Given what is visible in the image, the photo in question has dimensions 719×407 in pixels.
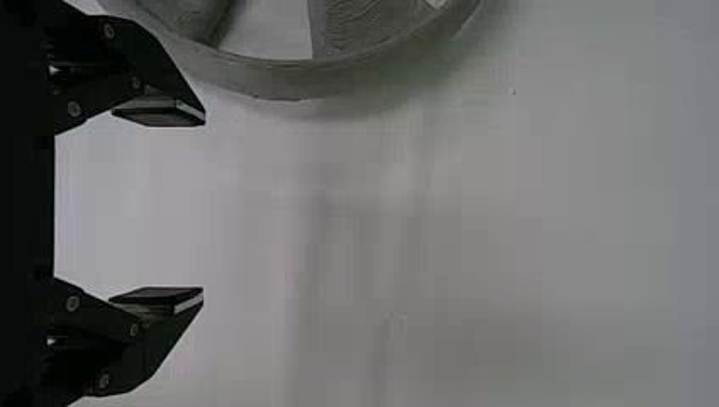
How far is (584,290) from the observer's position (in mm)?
255

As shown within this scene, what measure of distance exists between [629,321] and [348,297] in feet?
0.65

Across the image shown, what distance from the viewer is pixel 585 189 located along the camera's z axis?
0.848ft

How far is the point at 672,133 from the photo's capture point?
0.862 feet

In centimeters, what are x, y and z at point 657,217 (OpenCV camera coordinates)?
(21.2, 0.8, 25.9)

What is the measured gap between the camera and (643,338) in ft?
0.84

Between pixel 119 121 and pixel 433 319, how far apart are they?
0.26 meters

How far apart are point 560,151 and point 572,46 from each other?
79 mm

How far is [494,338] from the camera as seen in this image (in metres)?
0.25

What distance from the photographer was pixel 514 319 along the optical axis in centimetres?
25.2

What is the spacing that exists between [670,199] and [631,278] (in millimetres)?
65

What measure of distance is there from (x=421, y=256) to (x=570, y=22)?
204 mm

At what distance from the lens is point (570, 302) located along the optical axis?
0.833 feet

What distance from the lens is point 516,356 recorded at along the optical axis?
0.823 ft

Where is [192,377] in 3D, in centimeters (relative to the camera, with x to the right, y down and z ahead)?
(-11.3, 11.4, 24.3)

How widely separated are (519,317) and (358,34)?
0.22 metres

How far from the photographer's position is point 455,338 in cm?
25.0

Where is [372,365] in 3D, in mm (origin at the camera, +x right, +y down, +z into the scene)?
(7, 107, 247)
